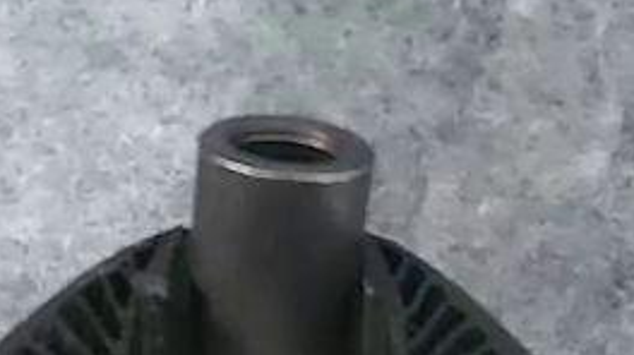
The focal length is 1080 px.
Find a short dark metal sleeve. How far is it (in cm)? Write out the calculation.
Position in the image: (282, 185)
Opposite edges: (195, 288), (350, 303)
Size in the image = √((350 − 195)² + (303 − 288)²) = 156 px
Physical size ≈ 1.7 cm
Distance = focal length × physical size / size in the image = 1080 × 1.7 / 156 = 11.8 cm
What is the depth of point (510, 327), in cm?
15.2
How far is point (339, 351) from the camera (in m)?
0.123
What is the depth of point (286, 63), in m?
0.149
